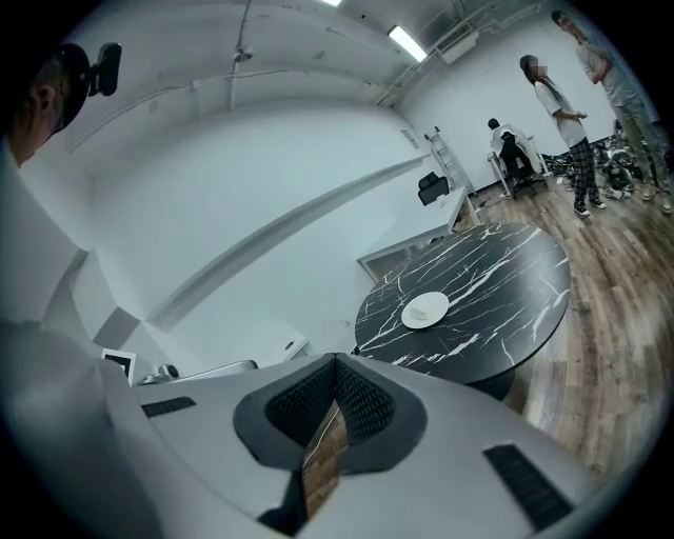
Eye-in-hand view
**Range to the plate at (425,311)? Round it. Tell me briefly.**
About 0.4 m from the camera.

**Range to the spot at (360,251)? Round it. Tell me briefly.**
About 1.7 m from the camera.

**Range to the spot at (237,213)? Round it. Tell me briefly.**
About 1.1 m from the camera.

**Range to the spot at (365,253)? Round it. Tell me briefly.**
About 1.6 m from the camera.

